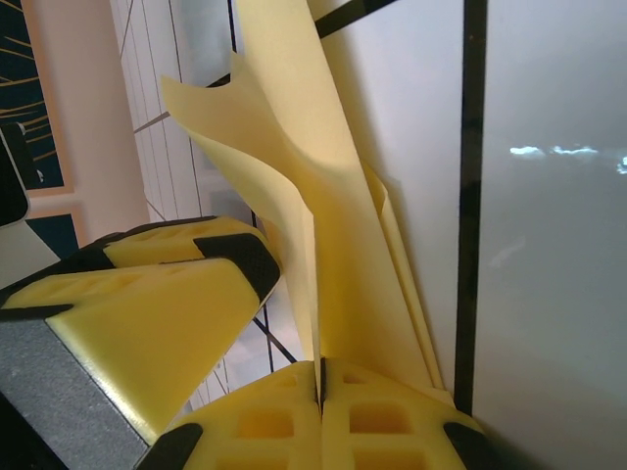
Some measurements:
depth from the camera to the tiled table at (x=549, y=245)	4.8 centimetres.
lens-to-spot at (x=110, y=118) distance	58.2 centimetres.
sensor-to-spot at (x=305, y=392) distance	7.3 centimetres.
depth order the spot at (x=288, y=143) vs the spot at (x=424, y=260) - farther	The spot at (x=288, y=143).
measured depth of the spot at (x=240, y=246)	11.1 centimetres.
